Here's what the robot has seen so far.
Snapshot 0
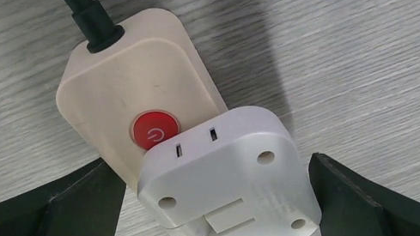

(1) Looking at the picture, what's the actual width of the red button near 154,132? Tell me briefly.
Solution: Looks like 1.6 cm.
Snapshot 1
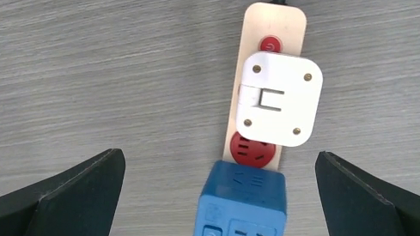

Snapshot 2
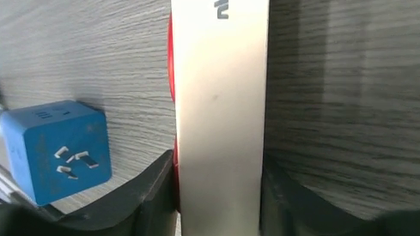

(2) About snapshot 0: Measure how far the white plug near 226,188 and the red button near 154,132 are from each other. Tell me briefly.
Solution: approx 3.0 cm
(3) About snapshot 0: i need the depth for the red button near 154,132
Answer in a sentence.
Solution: I'd say 11.4 cm.
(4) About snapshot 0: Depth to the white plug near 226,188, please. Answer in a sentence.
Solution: It's about 10.9 cm away.
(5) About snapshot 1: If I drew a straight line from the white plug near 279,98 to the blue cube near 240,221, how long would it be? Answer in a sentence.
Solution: It comes to 8.9 cm.
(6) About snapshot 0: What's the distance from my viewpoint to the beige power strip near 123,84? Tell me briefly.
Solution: 10.4 cm from the camera.
